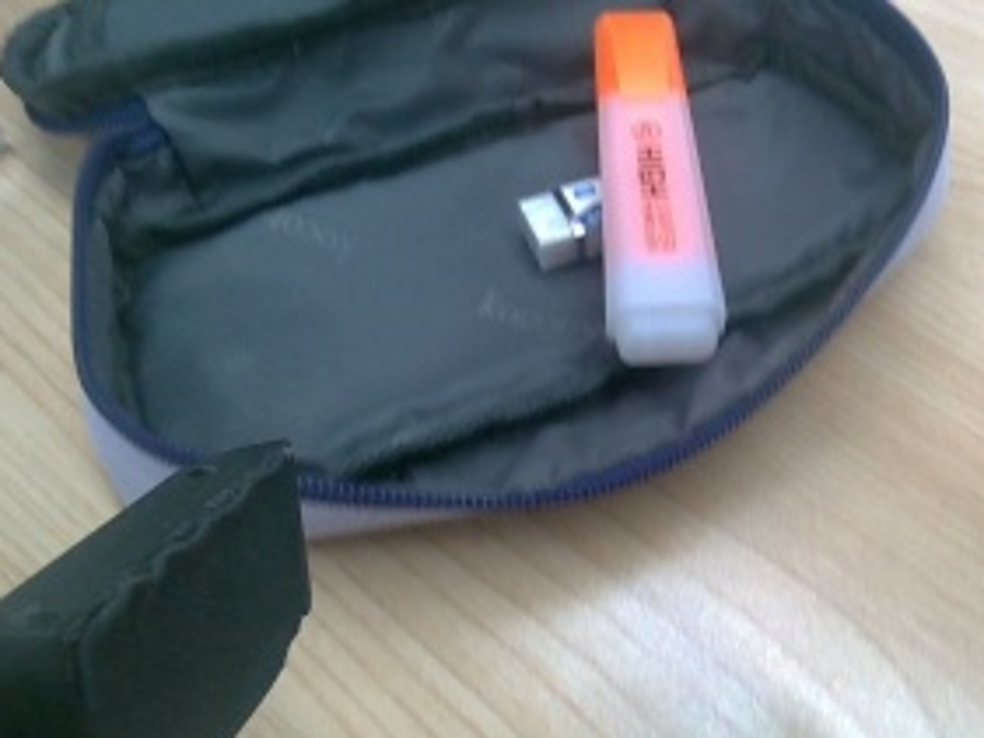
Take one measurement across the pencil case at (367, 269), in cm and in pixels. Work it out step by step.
Physical span: about 16.8 cm
Edges: (75, 269), (891, 269)
Span in pixels = 891 - 75 = 816 px
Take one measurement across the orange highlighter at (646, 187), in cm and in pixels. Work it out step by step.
Physical span: about 2.3 cm
Edges: (604, 190), (702, 185)
Span in pixels = sqrt((702 - 604)^2 + (190 - 185)^2) = 98 px
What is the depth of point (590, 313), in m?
0.185
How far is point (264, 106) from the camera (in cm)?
20.8
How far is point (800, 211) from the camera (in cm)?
19.6
